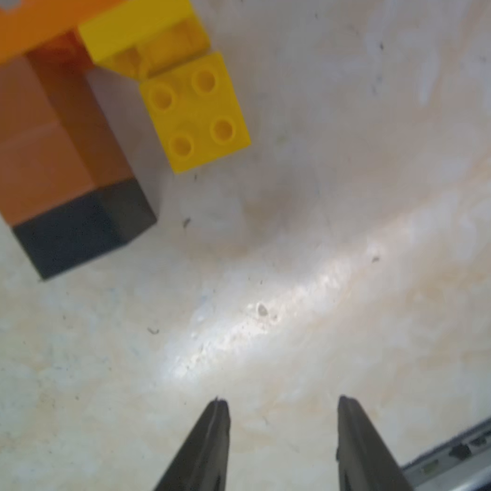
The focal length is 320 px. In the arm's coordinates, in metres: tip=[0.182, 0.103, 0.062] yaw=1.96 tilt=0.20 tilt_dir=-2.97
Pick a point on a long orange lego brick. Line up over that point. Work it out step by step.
Long orange lego brick: pixel (5, 34)
Where the gripper would land: (282, 312)
Error right in the picture ≈ -0.077 m
Error up in the picture ≈ 0.097 m
Picture right, in the arm's axes = (cos(yaw), sin(yaw)) = (cos(1.96), sin(1.96)) = (-0.379, 0.925)
Picture up, in the arm's axes = (-sin(yaw), cos(yaw)) = (-0.925, -0.379)
Move = error right · picture right + error up · picture up = -0.077 · (-0.379, 0.925) + 0.097 · (-0.925, -0.379) = (-0.061, -0.108) m
Target = tip + move = (0.182, 0.103) + (-0.061, -0.108) = (0.121, -0.005) m
Distance to move = √((-0.061)² + (-0.108)²) = 0.124 m
Already lined up (within 0.02 m)? 0.124 ≥ 0.02, so no
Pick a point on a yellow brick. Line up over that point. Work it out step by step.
Yellow brick: pixel (190, 96)
Where the gripper would land: (282, 312)
Error right in the picture ≈ -0.032 m
Error up in the picture ≈ 0.085 m
Picture right, in the arm's axes = (cos(yaw), sin(yaw)) = (cos(1.96), sin(1.96)) = (-0.379, 0.925)
Picture up, in the arm's axes = (-sin(yaw), cos(yaw)) = (-0.925, -0.379)
Move = error right · picture right + error up · picture up = -0.032 · (-0.379, 0.925) + 0.085 · (-0.925, -0.379) = (-0.066, -0.062) m
Target = tip + move = (0.182, 0.103) + (-0.066, -0.062) = (0.116, 0.041) m
Distance to move = √((-0.066)² + (-0.062)²) = 0.091 m
Already lined up (within 0.02 m)? 0.091 ≥ 0.02, so no
